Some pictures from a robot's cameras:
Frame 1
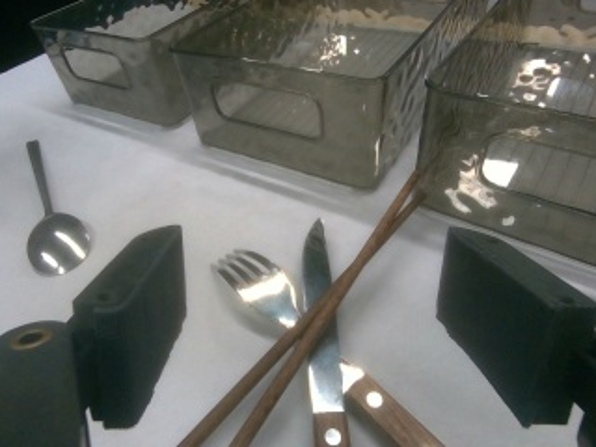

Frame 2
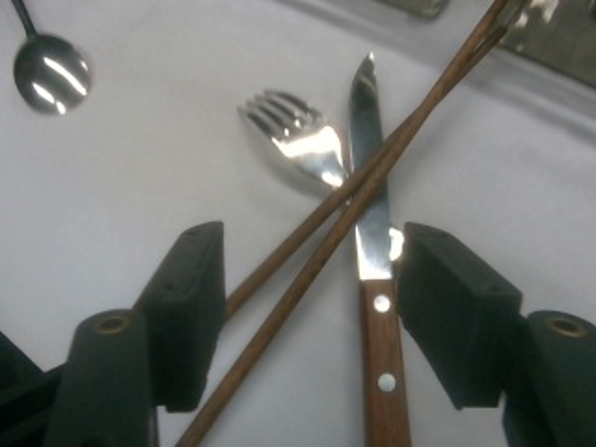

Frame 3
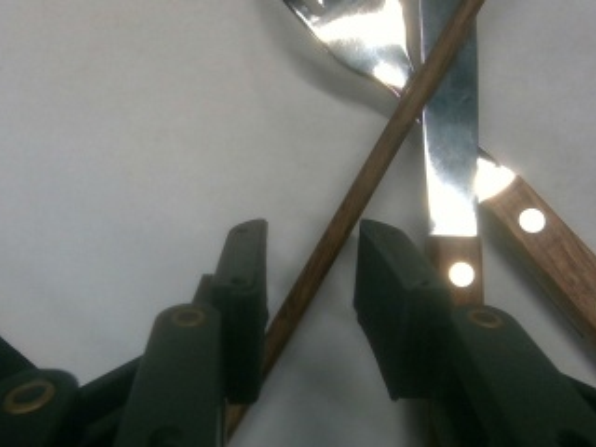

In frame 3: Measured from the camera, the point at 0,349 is 4.8in away.
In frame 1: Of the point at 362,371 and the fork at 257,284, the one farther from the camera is the fork at 257,284.
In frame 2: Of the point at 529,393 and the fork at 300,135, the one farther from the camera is the fork at 300,135.
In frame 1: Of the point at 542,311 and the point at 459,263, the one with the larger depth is the point at 459,263.
